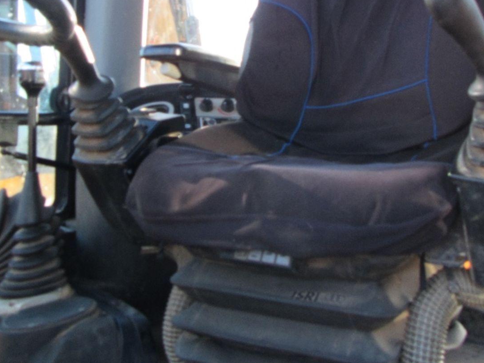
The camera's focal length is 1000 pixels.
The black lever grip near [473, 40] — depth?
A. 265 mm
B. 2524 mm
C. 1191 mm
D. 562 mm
C
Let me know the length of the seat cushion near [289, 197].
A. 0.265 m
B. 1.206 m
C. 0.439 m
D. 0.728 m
C
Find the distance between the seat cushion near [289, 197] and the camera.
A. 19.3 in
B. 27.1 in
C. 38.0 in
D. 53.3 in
D
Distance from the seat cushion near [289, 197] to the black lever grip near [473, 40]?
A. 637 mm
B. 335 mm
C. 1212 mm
B
